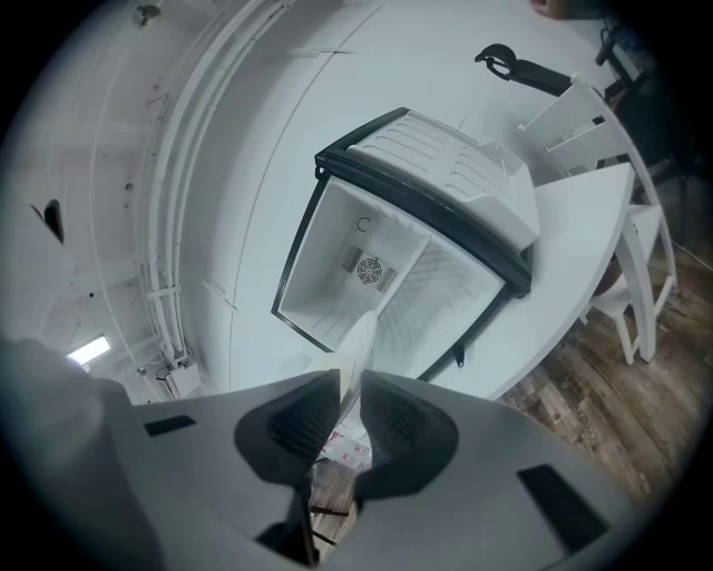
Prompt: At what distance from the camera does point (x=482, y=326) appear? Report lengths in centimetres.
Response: 30.6

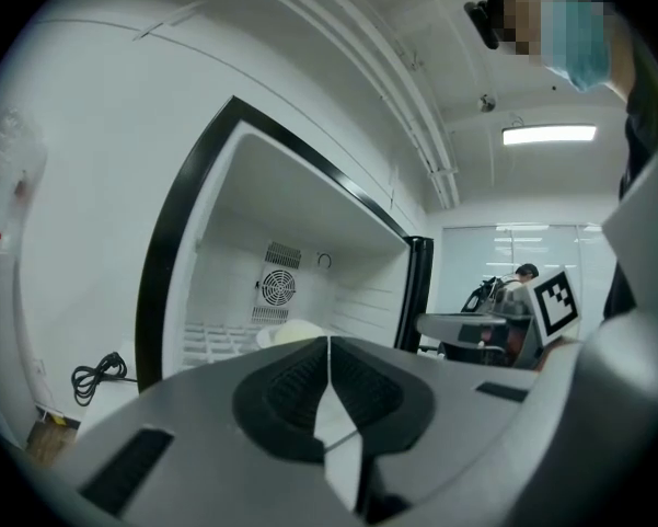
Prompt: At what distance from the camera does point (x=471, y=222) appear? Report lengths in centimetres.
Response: 209.0

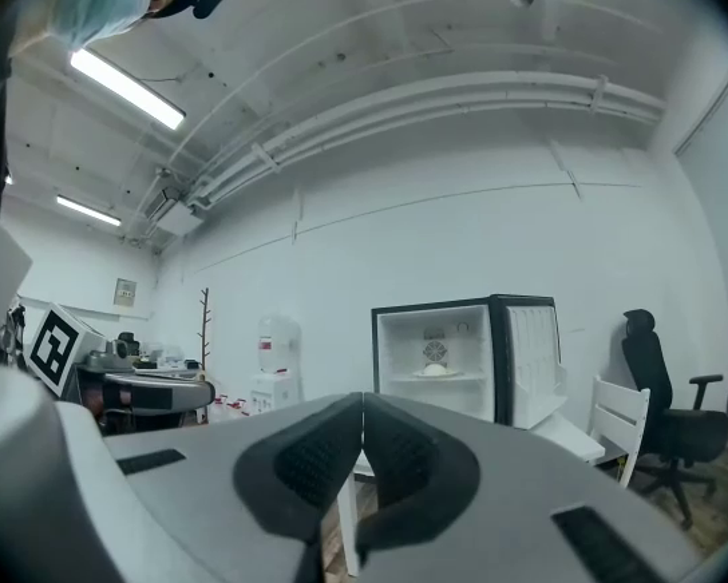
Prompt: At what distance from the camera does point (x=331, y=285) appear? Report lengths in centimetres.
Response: 156.9

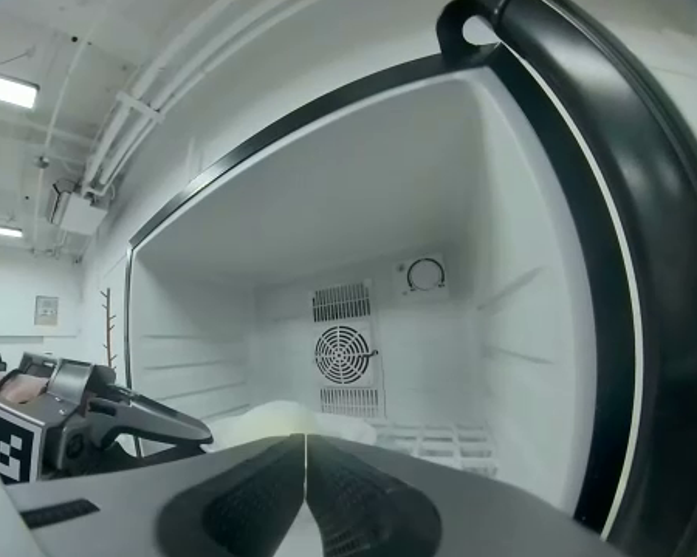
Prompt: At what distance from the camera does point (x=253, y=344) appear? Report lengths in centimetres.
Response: 36.5

